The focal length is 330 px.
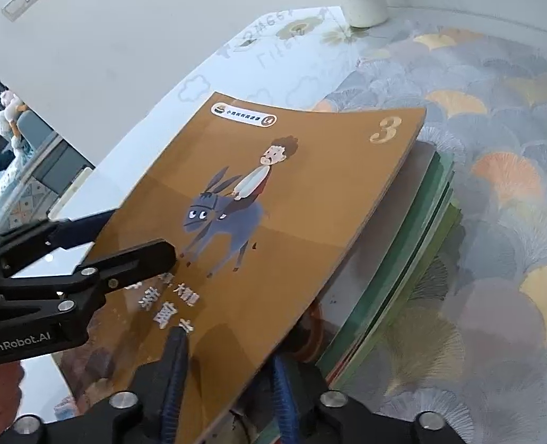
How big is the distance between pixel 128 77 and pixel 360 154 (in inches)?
54.42

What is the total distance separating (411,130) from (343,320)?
3.67 inches

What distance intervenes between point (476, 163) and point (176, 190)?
0.21 meters

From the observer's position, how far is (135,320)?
0.15 metres

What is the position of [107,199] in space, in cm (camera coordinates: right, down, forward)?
(-22.6, -3.5, 40.9)

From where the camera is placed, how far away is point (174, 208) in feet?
0.62

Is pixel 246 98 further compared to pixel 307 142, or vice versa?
pixel 246 98

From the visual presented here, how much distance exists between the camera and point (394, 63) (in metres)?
0.31

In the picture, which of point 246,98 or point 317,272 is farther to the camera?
point 246,98

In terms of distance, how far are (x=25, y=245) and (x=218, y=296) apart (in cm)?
13.2

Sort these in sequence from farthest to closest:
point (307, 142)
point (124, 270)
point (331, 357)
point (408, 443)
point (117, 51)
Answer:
point (117, 51), point (307, 142), point (124, 270), point (331, 357), point (408, 443)

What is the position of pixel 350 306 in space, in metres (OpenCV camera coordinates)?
(0.031, 0.033, 0.126)

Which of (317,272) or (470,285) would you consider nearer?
(317,272)

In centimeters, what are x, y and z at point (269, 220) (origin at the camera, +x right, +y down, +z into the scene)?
(-0.2, 0.0, 15.3)

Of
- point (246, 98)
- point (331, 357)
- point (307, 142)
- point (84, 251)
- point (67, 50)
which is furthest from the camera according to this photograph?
point (67, 50)

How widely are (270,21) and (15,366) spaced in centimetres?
67.2

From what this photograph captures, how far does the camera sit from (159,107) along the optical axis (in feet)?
1.73

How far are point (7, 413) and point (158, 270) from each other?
0.14 metres

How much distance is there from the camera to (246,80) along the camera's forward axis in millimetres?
433

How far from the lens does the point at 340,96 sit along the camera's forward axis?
302mm

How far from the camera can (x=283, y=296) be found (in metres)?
0.12

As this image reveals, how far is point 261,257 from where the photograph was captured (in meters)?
0.14

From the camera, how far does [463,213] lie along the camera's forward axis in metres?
0.18
